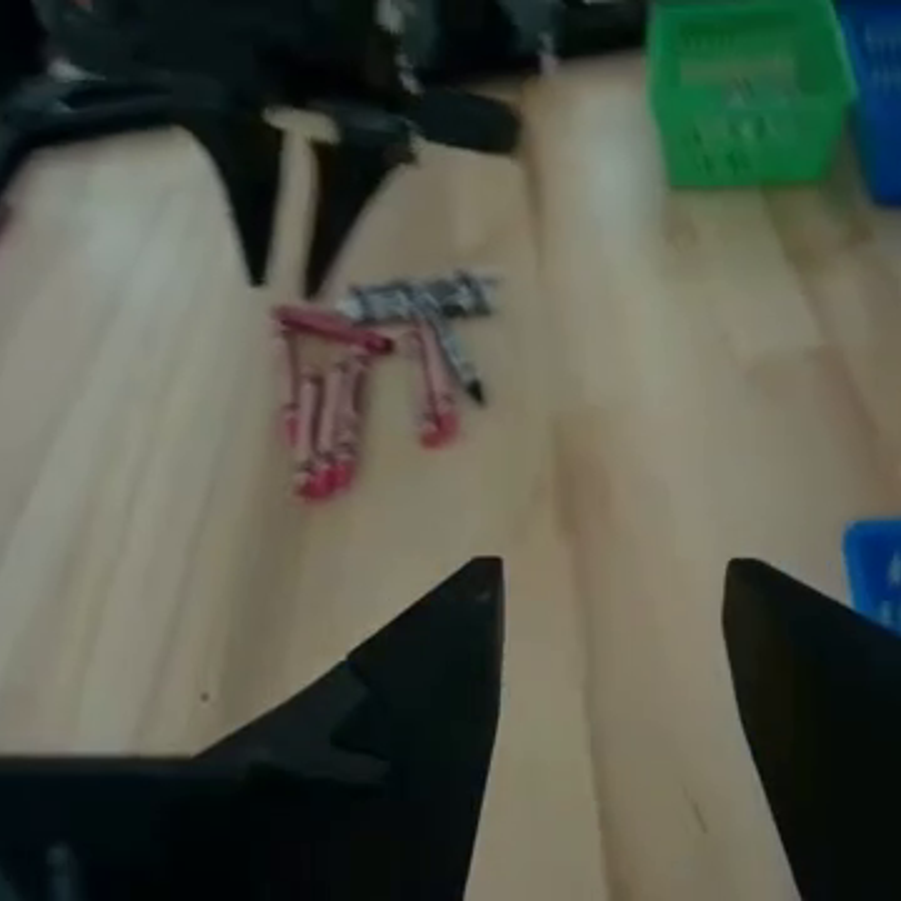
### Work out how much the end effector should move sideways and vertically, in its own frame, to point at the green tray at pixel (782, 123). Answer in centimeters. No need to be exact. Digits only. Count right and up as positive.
11, 8

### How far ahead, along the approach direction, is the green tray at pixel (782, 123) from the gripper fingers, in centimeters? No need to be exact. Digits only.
38

